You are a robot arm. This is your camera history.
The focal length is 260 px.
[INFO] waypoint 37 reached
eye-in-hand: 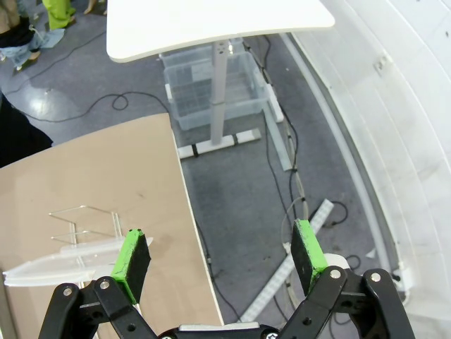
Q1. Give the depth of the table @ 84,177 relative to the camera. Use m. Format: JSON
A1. {"answer_m": 0.42}

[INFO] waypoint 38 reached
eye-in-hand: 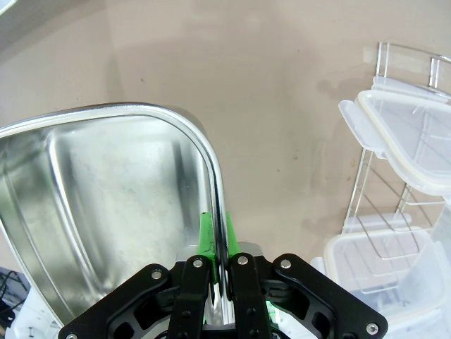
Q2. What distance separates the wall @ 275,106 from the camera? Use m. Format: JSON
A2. {"answer_m": 0.26}

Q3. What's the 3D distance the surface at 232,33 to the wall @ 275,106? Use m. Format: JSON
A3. {"answer_m": 0.09}

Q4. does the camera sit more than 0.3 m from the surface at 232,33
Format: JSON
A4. {"answer": false}

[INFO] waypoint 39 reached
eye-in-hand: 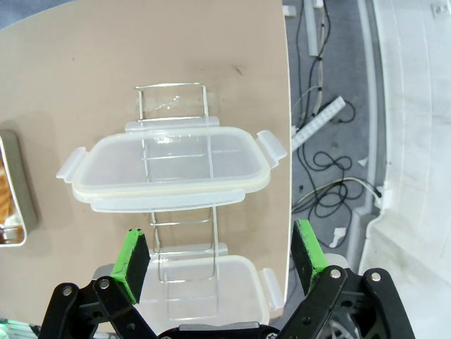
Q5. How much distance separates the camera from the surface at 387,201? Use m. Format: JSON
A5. {"answer_m": 1.33}

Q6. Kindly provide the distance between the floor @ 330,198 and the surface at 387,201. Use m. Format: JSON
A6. {"answer_m": 0.37}

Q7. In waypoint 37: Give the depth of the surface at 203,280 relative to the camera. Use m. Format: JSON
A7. {"answer_m": 0.38}

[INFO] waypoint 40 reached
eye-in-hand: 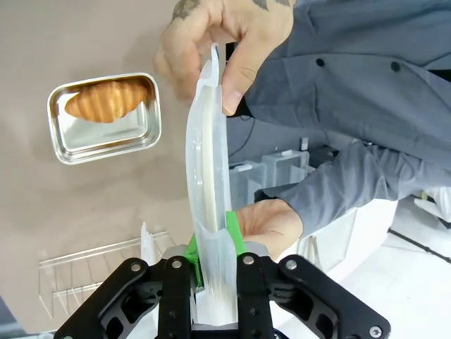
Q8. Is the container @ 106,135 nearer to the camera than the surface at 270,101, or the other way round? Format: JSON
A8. {"answer": "container @ 106,135"}

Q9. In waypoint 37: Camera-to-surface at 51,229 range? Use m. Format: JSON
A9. {"answer_m": 0.38}

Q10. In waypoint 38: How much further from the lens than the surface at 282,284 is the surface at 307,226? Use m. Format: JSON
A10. {"answer_m": 0.24}

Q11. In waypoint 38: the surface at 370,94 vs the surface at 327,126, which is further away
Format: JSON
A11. {"answer": "surface at 327,126"}

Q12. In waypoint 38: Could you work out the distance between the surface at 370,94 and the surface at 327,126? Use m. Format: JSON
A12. {"answer_m": 0.06}

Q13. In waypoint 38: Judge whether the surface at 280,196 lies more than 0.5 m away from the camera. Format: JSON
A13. {"answer": false}

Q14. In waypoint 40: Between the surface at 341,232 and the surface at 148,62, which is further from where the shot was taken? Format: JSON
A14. {"answer": "surface at 341,232"}

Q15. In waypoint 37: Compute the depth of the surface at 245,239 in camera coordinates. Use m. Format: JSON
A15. {"answer_m": 1.39}

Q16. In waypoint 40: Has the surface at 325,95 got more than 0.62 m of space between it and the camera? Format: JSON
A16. {"answer": false}

